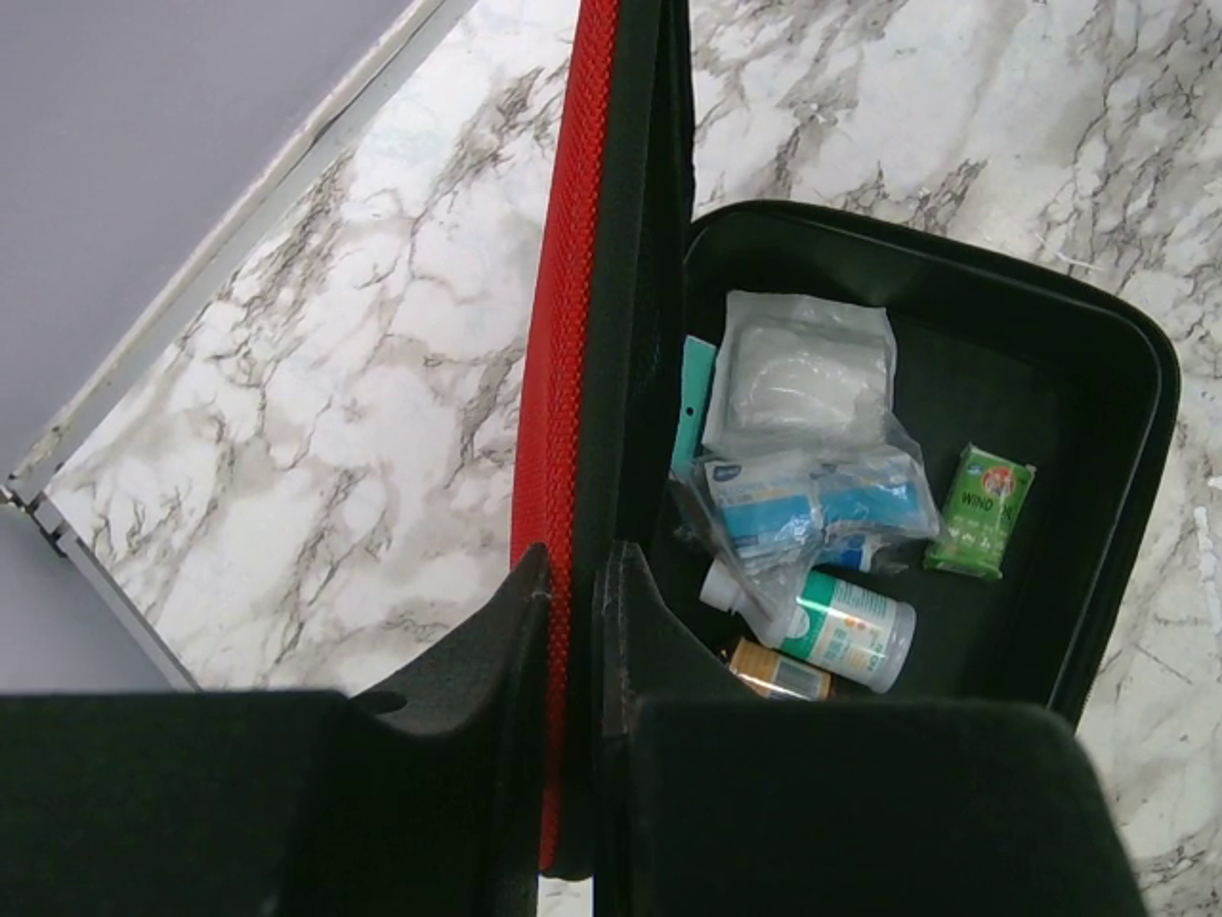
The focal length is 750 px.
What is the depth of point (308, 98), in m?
0.507
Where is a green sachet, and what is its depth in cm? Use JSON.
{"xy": [990, 486], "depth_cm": 36.8}
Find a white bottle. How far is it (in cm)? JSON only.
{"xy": [846, 629], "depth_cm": 35.1}
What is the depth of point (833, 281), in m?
0.392
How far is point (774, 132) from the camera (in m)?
0.446
